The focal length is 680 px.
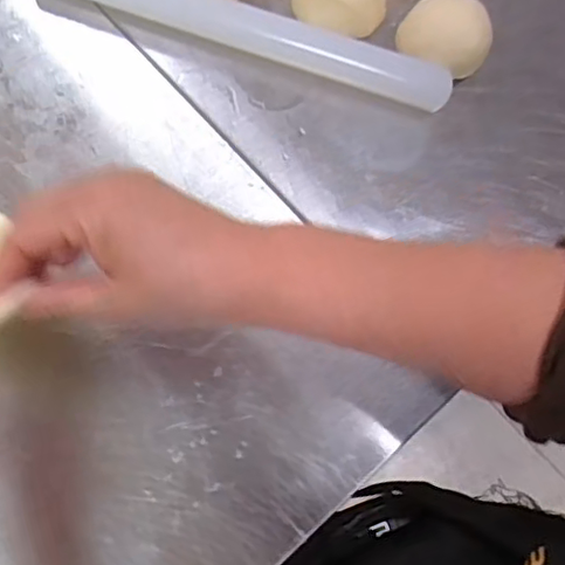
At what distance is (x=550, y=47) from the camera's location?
1.710ft

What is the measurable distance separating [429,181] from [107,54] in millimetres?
251

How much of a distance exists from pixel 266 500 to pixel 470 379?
0.549 feet

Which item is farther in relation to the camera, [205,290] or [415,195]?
[415,195]

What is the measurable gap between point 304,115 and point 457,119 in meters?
0.111

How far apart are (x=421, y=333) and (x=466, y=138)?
9.36 inches

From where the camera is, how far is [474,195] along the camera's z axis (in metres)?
0.473

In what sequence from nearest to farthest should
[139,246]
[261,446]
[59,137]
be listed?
[139,246] < [261,446] < [59,137]

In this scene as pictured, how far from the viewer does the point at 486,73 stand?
19.59 inches

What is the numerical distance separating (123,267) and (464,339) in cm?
15.1

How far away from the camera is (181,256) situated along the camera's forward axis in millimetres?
301

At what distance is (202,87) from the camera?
487 mm

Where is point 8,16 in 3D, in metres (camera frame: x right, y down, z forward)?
(-0.203, -0.197, 0.496)

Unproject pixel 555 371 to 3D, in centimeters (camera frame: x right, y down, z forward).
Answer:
(11.5, 3.8, 29.1)

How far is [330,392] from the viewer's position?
427 mm

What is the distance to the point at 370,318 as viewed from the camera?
11.91 inches

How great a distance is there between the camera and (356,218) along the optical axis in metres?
0.468

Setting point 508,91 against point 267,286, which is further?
point 508,91

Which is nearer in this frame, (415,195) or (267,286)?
(267,286)

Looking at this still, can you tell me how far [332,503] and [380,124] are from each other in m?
0.260

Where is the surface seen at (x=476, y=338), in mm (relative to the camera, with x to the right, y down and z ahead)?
(83, 24, 295)

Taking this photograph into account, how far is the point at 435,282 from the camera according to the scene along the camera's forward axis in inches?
11.75

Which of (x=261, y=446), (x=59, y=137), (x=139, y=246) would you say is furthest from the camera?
(x=59, y=137)
